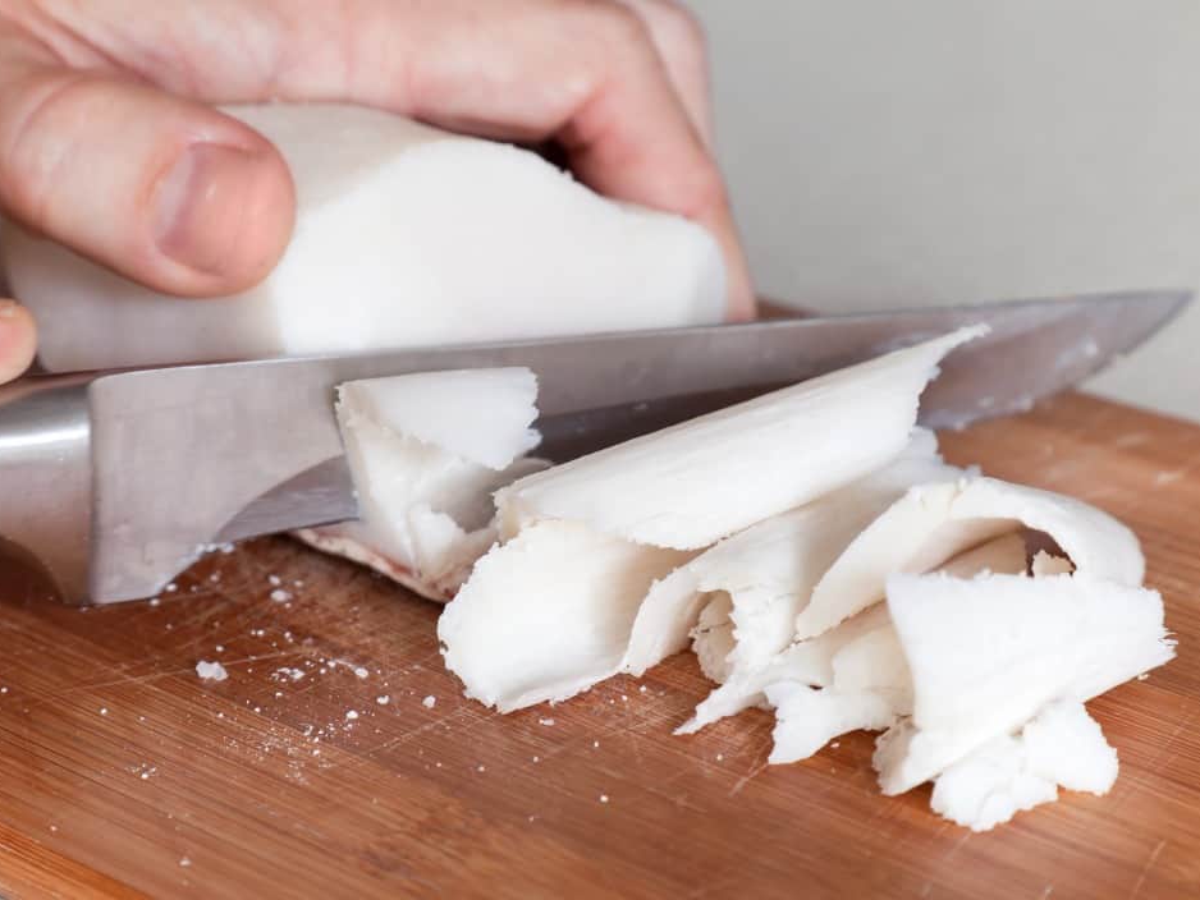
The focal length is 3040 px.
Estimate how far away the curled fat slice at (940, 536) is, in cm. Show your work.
Opposite edges: (798, 617), (1145, 560)
Real size ~ 5.1 cm
Size in the image = sqrt((1145 - 798)**2 + (617 - 560)**2) = 352 px
Depth = focal length * real size / size in the image = 3040 * 5.1 / 352 = 44.0 cm
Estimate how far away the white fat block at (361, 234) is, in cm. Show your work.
Opposite edges: (7, 284), (715, 238)
Real size ~ 11.7 cm
Size in the image = sqrt((715 - 7)**2 + (284 - 238)**2) = 709 px
Depth = focal length * real size / size in the image = 3040 * 11.7 / 709 = 50.2 cm
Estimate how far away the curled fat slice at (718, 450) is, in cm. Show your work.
Opposite edges: (495, 496), (990, 328)
Real size ~ 7.9 cm
Size in the image = sqrt((990 - 495)**2 + (496 - 328)**2) = 523 px
Depth = focal length * real size / size in the image = 3040 * 7.9 / 523 = 45.9 cm
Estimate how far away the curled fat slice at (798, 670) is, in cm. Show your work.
Opposite edges: (693, 713), (885, 623)
Real size ~ 3.1 cm
Size in the image = sqrt((885 - 693)**2 + (713 - 623)**2) = 212 px
Depth = focal length * real size / size in the image = 3040 * 3.1 / 212 = 44.5 cm
